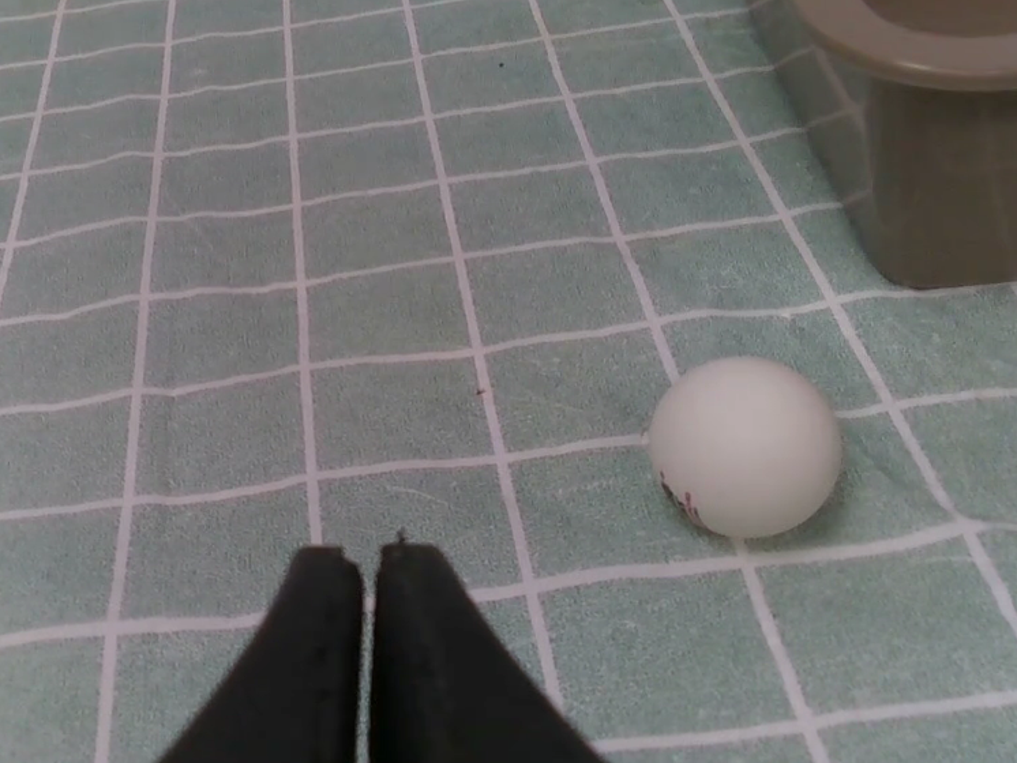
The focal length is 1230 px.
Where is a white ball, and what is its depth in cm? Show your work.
Pixel: (745, 443)
Edge pixels: (705, 363), (788, 530)
Span in pixels = √((788 - 705)² + (530 - 363)²) = 186 px
True span ≈ 4.0 cm
Depth = focal length × true span / span in pixels = 1230 × 4.0 / 186 = 26.5 cm
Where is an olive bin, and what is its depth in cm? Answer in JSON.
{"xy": [961, 70], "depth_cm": 25.0}
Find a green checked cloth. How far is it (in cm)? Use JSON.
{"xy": [7, 232], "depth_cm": 40.0}
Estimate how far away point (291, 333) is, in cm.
34.8
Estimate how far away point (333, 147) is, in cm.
41.5
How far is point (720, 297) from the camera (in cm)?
33.7
